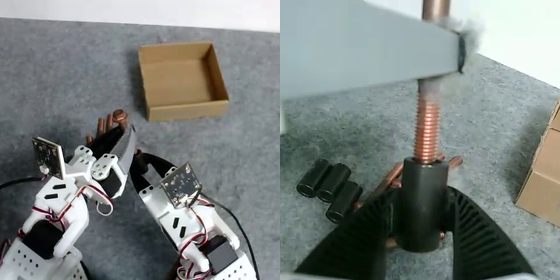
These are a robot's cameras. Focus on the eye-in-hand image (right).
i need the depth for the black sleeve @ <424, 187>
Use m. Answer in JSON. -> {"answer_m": 0.105}
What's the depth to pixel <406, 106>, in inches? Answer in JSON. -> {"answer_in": 14.7}
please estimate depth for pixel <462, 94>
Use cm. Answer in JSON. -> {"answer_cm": 40.5}
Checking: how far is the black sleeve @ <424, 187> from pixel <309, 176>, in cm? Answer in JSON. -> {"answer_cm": 18.6}
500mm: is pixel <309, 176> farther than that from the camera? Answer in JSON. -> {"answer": false}
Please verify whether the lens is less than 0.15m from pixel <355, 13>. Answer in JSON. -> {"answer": true}
